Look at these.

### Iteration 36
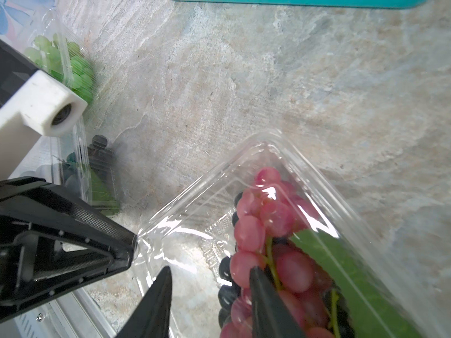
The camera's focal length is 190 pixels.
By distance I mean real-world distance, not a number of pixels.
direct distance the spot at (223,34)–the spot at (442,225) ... 26.3 centimetres.

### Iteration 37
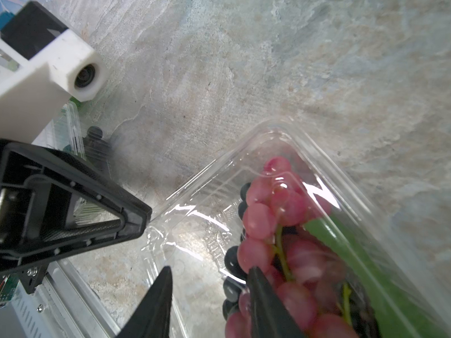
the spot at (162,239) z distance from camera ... 22.0 centimetres.
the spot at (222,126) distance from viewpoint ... 21.2 centimetres.
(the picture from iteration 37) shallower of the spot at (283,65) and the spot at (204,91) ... The spot at (283,65).
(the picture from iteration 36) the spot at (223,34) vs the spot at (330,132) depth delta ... 6.2 centimetres.
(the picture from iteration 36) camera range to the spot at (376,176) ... 15.7 centimetres.
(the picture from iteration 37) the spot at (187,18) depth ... 25.8 centimetres.
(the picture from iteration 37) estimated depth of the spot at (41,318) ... 27.4 centimetres.
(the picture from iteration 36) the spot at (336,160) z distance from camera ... 16.8 centimetres.
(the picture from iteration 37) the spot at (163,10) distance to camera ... 27.9 centimetres.
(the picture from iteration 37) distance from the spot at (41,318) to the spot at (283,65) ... 46.4 centimetres.
